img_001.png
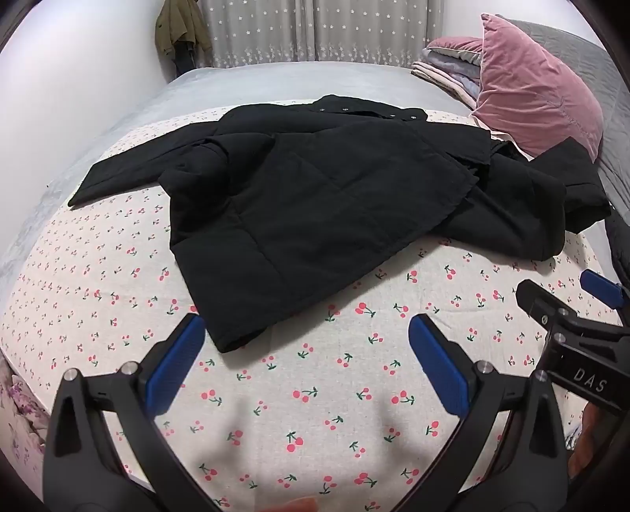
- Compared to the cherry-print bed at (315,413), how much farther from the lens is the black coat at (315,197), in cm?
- 8.5 centimeters
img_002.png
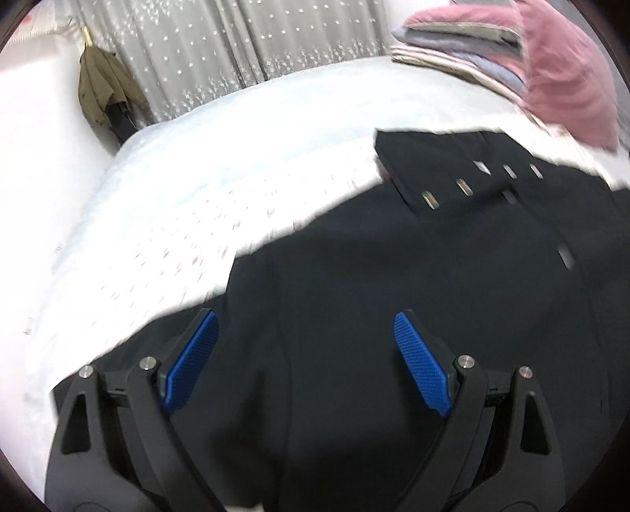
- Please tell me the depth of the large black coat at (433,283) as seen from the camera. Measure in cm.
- 15.9 centimeters
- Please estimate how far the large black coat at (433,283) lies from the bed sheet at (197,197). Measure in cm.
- 33.6 centimeters
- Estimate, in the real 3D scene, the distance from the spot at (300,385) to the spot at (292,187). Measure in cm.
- 22.7 centimeters
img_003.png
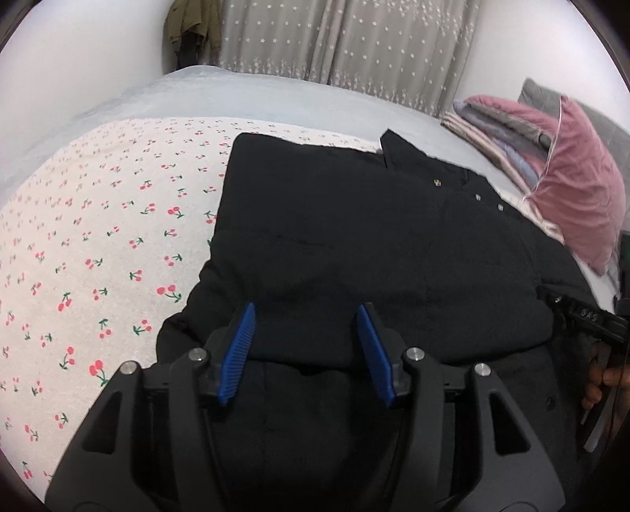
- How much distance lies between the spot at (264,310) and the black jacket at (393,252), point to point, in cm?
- 9.7 centimeters
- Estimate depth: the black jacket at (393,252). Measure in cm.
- 16.3 centimeters
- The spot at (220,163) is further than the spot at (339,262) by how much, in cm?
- 10.6 centimeters
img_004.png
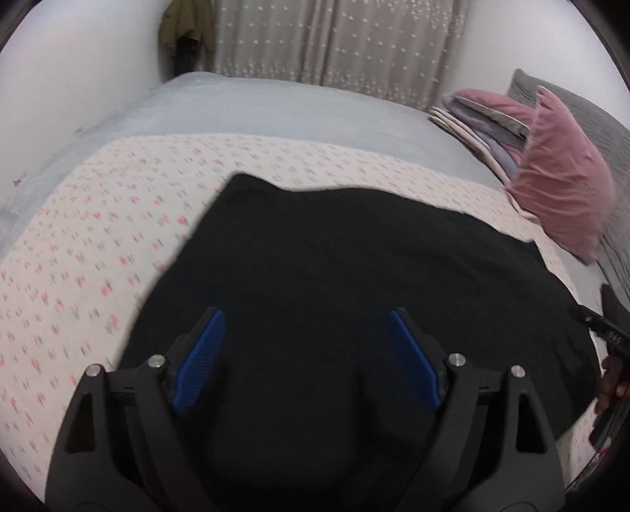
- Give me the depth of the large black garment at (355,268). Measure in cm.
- 23.4 centimeters
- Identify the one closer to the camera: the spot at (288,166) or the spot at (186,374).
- the spot at (186,374)
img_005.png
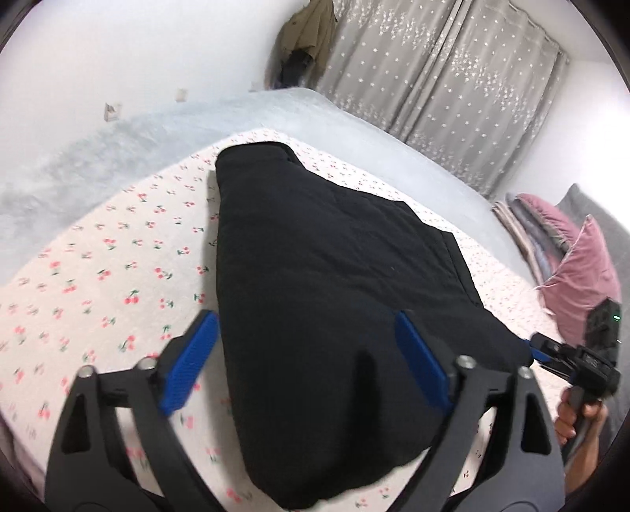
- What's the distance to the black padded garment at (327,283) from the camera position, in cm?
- 15.2 centimeters
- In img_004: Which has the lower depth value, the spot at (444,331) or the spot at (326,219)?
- the spot at (444,331)
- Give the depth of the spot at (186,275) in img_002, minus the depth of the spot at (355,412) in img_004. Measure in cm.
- 10.1 centimeters
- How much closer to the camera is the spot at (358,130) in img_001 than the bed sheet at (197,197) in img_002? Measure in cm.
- 6.3 centimeters
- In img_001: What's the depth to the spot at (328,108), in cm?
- 44.7 centimeters
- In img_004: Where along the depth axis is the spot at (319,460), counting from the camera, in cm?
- 11.2 centimeters
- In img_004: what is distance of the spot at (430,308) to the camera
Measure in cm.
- 21.1 centimeters
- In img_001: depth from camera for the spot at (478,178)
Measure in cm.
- 22.7 centimeters
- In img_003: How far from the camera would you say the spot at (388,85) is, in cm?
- 145.8 centimeters
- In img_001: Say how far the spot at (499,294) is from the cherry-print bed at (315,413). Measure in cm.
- 22.7 centimeters
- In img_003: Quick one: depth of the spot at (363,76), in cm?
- 142.2 centimeters
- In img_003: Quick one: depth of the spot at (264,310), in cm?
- 13.0 centimeters
